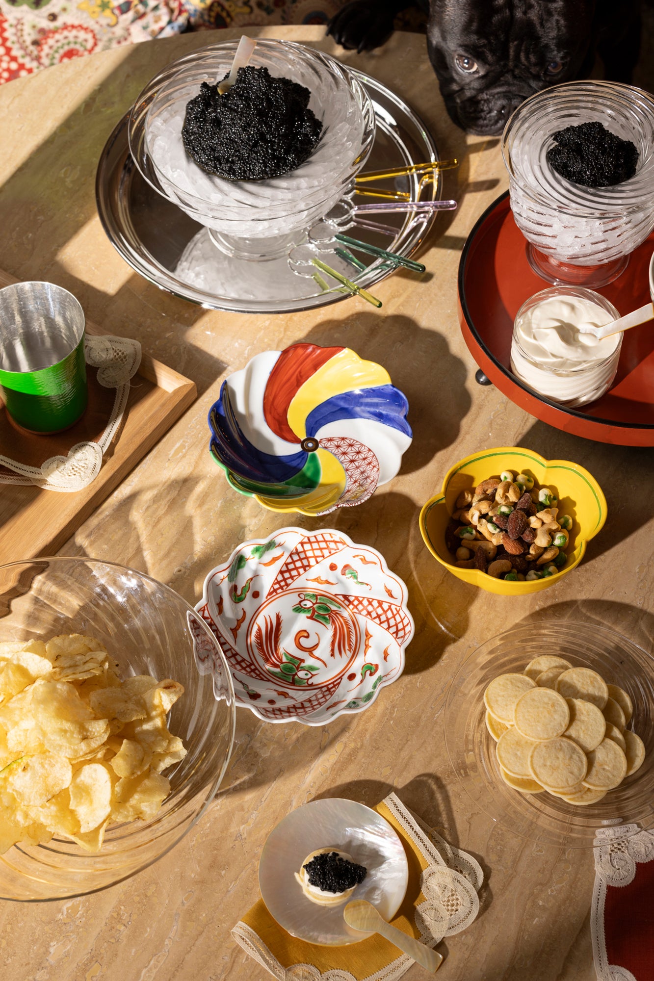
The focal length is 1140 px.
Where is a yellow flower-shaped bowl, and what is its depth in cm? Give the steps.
Pixel: (544, 474)
Edges: (420, 521), (605, 499)
Size in the image = √((605 - 420)² + (521 - 499)²) = 186 px
Actual size ≈ 14.1 cm
Distance = focal length × actual size / size in the image = 1140 × 14.1 / 186 = 86.4 cm
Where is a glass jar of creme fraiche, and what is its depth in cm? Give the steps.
Pixel: (564, 345)
Edges: (554, 286), (576, 407)
Size in the image = √((576 - 554)² + (407 - 286)²) = 123 px
Actual size ≈ 9.3 cm
Distance = focal length × actual size / size in the image = 1140 × 9.3 / 123 = 86.2 cm
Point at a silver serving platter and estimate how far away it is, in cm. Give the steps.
Pixel: (260, 280)
Edges: (116, 248), (440, 192)
Size in the image = √((440 - 116)² + (248 - 192)²) = 329 px
Actual size ≈ 29.3 cm
Distance = focal length × actual size / size in the image = 1140 × 29.3 / 329 = 101.5 cm
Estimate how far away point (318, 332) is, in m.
0.98
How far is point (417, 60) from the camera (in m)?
1.12
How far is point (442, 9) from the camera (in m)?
0.98
